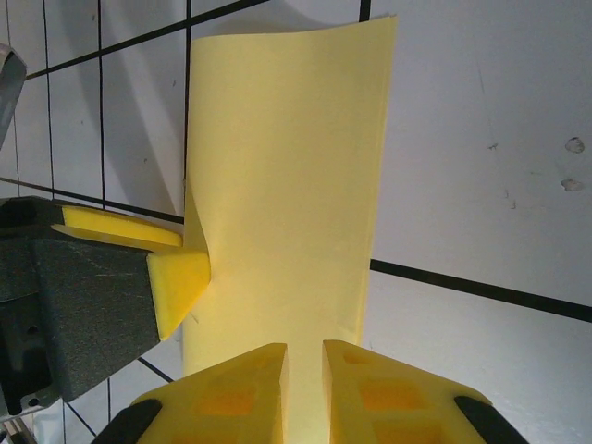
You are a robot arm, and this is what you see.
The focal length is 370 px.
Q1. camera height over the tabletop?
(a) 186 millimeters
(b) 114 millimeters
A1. b

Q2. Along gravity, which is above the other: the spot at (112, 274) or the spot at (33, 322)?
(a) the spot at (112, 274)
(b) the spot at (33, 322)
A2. b

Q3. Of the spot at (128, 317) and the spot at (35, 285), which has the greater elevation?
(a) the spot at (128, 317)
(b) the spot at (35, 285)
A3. b

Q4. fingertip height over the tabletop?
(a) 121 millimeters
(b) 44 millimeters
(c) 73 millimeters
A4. b

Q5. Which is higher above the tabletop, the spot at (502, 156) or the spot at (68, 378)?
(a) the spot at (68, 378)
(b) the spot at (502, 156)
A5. a

